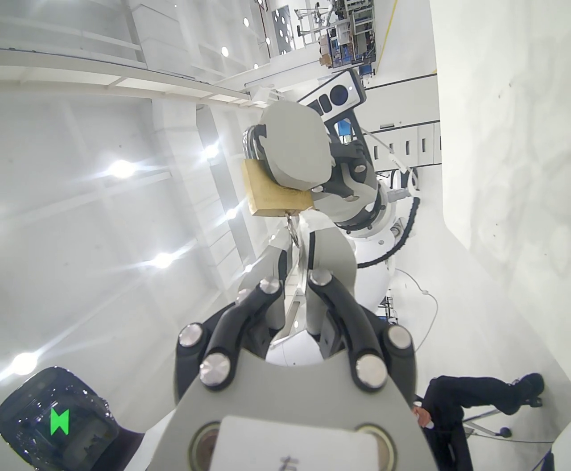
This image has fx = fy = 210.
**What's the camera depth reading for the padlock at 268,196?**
approx. 0.4 ft

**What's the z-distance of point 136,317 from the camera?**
approx. 10.3 ft

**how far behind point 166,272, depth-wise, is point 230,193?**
approx. 3.3 ft

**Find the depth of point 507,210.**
approx. 0.8 ft

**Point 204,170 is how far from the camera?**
approx. 13.2 ft

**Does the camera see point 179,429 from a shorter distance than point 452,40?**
yes

